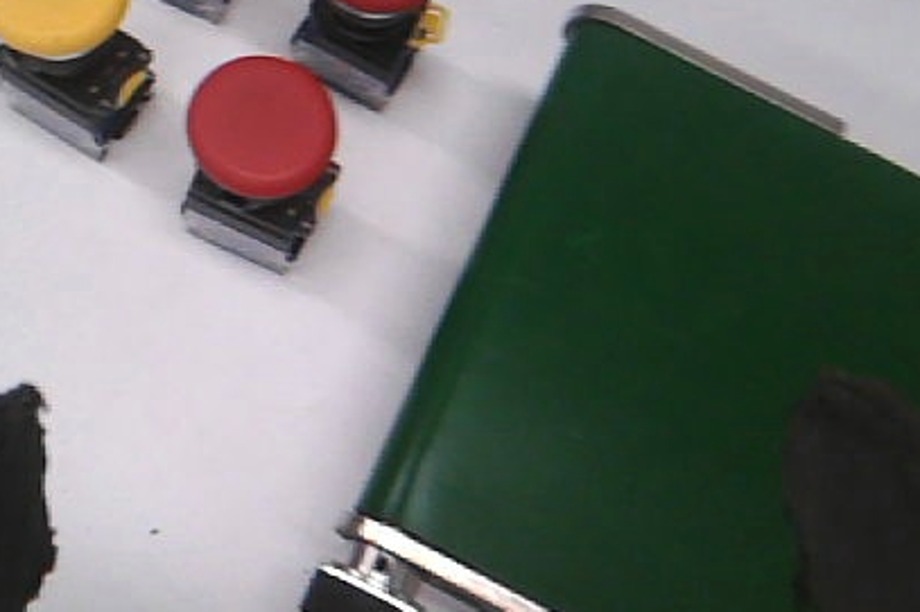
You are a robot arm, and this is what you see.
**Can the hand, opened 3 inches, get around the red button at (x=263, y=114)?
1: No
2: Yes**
2

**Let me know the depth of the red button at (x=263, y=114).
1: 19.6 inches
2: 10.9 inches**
2

